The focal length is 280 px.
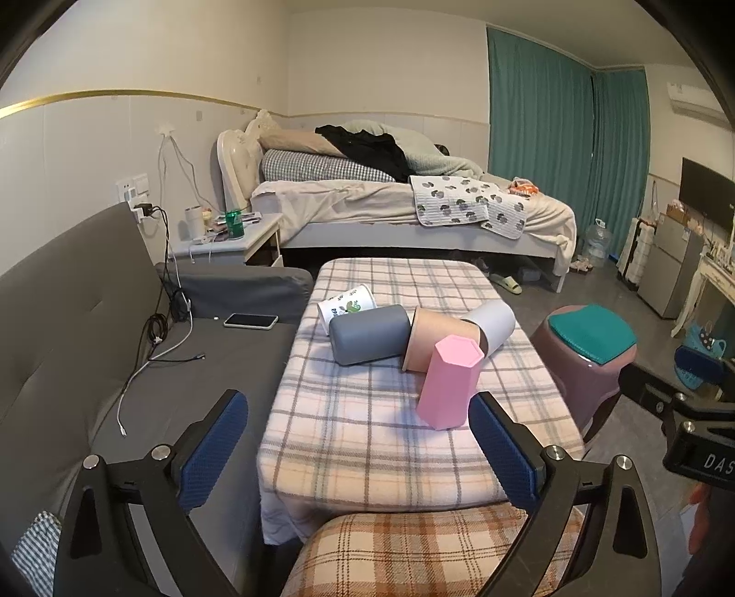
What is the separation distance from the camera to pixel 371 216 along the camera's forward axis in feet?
4.655

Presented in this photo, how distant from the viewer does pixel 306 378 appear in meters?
0.370

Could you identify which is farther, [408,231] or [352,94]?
[352,94]

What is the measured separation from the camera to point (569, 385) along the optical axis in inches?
18.31

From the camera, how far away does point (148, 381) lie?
0.592m

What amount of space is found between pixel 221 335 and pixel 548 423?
809mm

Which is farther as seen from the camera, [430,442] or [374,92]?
[374,92]

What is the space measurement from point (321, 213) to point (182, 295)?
869mm

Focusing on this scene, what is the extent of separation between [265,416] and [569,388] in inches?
25.78

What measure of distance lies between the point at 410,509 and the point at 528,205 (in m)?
1.646

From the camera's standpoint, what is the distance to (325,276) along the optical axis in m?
0.633

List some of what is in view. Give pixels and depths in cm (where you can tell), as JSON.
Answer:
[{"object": "white cup", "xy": [494, 324], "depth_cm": 36.3}, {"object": "plaid cushion", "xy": [414, 551], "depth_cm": 16.7}, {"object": "grey cup", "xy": [370, 335], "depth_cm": 36.1}, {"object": "tan cup", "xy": [437, 338]}, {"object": "plaid-covered table", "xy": [368, 441], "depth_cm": 28.8}, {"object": "bed", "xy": [408, 202], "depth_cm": 138.8}]

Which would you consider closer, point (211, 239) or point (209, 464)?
point (209, 464)

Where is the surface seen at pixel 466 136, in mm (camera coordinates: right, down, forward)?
(1129, -1840, 2330)

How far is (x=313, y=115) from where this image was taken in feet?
7.560

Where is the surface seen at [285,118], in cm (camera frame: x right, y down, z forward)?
(-70.3, -193.9, 224.3)

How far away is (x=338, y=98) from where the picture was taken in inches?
86.76

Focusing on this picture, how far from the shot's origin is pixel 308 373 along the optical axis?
37.7cm
